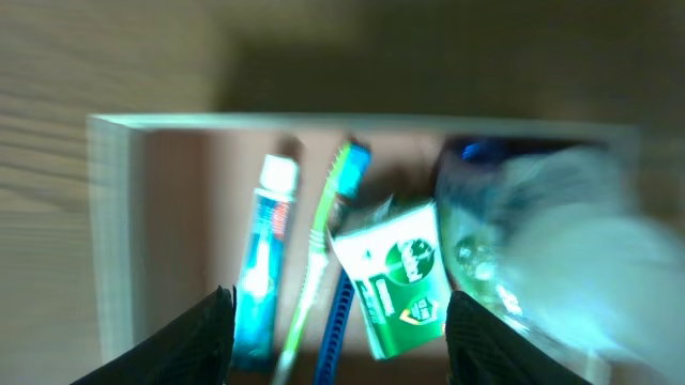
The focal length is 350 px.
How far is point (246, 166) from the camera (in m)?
0.217
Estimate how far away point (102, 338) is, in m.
0.239
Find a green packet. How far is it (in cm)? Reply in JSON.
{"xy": [389, 255], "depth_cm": 19.3}
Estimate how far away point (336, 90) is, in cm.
21.3
